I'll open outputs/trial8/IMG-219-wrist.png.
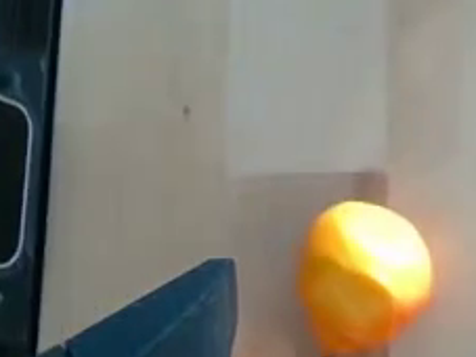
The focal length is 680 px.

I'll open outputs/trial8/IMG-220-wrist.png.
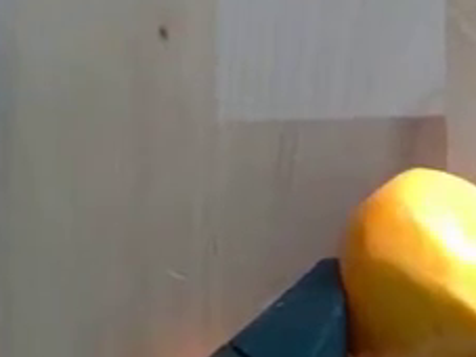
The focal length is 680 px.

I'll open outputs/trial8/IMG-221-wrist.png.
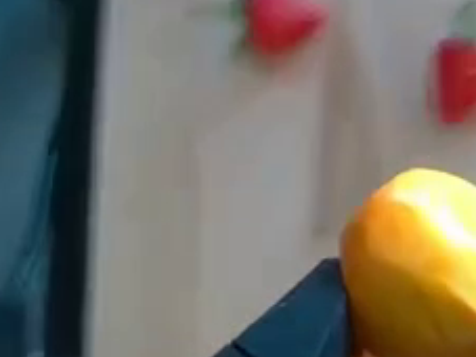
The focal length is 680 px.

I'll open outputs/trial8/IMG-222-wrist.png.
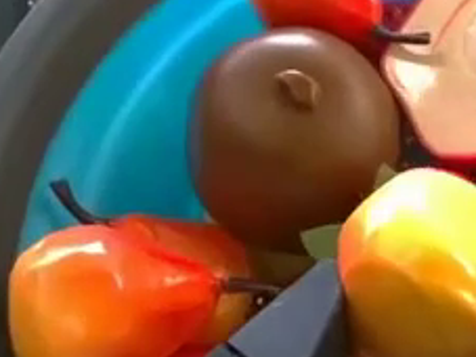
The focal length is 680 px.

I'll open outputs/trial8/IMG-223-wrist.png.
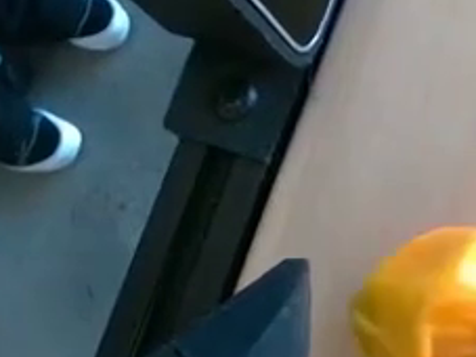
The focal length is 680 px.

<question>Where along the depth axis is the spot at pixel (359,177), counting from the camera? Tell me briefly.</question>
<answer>Roughly 12.4 cm from the viewpoint.</answer>
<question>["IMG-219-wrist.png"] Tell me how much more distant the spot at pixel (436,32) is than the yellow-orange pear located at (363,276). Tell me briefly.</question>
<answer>About 2.7 cm.</answer>
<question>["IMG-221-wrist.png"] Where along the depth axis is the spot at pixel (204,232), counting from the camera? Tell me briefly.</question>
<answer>Around 29.2 cm.</answer>
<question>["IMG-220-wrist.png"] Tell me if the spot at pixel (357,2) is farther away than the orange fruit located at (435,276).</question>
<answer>Yes</answer>
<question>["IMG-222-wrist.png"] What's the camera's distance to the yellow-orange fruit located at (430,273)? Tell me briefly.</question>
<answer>About 8.4 cm.</answer>
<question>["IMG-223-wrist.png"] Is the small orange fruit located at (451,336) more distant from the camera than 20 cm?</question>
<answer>No</answer>
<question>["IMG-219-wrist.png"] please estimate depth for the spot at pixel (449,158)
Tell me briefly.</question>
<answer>Somewhere near 16.1 cm.</answer>
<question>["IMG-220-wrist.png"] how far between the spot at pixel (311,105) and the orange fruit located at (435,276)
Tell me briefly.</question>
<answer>4.6 cm or so.</answer>
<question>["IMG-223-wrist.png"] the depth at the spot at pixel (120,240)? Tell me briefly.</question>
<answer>104.0 cm or so.</answer>
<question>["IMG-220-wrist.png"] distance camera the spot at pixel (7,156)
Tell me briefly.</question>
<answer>The spot at pixel (7,156) sits about 14.2 cm away.</answer>
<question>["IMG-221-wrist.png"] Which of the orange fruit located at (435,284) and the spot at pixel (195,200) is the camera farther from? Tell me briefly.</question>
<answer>It's the spot at pixel (195,200).</answer>
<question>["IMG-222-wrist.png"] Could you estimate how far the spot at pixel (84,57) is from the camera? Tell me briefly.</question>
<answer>It's about 15.5 cm away.</answer>
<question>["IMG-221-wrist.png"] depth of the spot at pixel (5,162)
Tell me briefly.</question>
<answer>The depth is 146.4 cm.</answer>
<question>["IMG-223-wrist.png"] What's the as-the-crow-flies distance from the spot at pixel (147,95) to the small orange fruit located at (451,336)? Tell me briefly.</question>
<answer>About 100.9 cm apart.</answer>
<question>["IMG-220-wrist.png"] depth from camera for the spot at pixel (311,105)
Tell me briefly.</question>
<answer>Approximately 12.1 cm.</answer>
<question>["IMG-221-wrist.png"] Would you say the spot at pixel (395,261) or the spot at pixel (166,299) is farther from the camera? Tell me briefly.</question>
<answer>The spot at pixel (166,299) is further.</answer>
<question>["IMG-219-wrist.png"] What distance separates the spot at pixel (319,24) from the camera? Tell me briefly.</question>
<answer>The camera is 17.7 cm from the spot at pixel (319,24).</answer>
